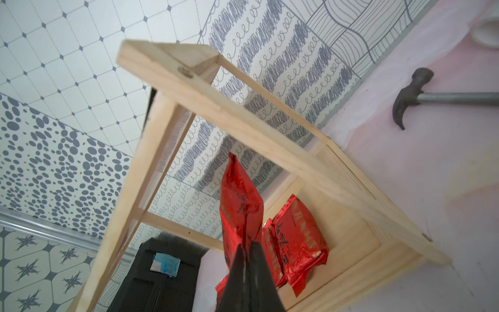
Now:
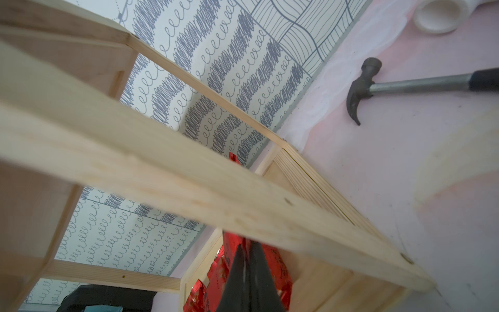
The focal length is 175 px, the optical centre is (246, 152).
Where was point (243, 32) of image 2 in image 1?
[297, 39]
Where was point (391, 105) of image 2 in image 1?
[437, 114]
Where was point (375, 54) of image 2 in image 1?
[429, 62]
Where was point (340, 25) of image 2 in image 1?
[396, 27]
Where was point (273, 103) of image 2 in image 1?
[320, 102]
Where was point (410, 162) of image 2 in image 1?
[447, 166]
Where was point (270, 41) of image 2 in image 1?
[322, 46]
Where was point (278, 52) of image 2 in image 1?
[328, 55]
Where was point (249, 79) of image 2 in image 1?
[299, 80]
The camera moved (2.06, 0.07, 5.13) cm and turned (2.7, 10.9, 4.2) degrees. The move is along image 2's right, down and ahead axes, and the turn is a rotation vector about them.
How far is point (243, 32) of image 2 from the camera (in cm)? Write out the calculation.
Match in image 1: (297, 39)
Lens distortion: small, but non-square pixels can throw off triangulation
Depth by eye ≈ 26.1 cm
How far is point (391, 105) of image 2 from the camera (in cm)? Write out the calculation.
Match in image 1: (437, 114)
Lens distortion: small
With the camera's turn undone = (437, 114) rotated by (-2.7, -10.9, -4.2) degrees = (372, 117)
Shift in x = 372 - 391 = -19 px
Pixels from centre = 372 - 246 = 126 px
Depth = (focal length * move right - pixels from centre * move ahead) / shift = (175 * 2.06 - 126 * 5.13) / (-19) = (360.5 - 646.38) / (-19) = -285.88 / (-19) = 15.0 cm
